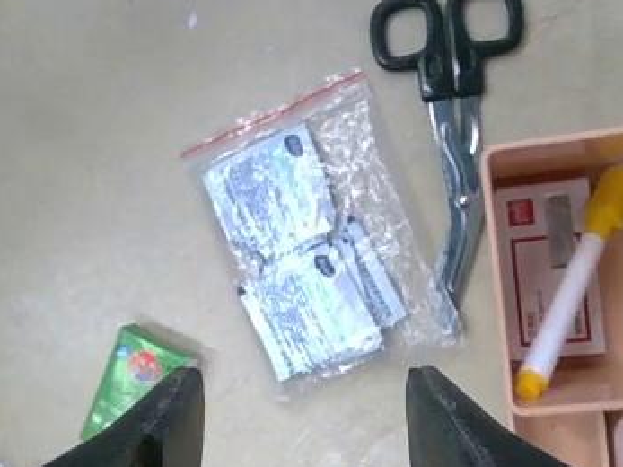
[request] Give me the depth of the surface at column 90, row 115. [inches]
[reply] 14.6 inches
[request] What distance separates the surface at column 584, row 356 from the camera? [inches]
[reply] 12.0 inches
[request] How far off is the surface at column 70, row 369 from whoever took this picture? [inches]
[reply] 14.5 inches
[request] Find the real distance, not the image one, between the surface at column 228, row 408 and the surface at column 410, row 220. [inches]
[reply] 4.6 inches
